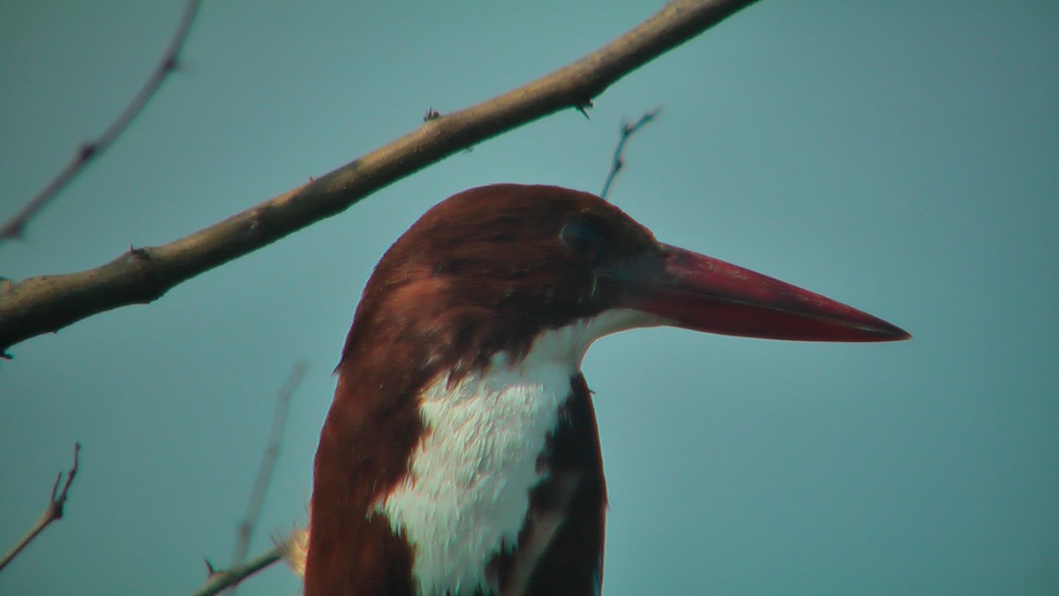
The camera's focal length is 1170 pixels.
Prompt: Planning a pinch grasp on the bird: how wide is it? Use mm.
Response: 80 millimetres

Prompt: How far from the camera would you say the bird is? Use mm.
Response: 235 millimetres

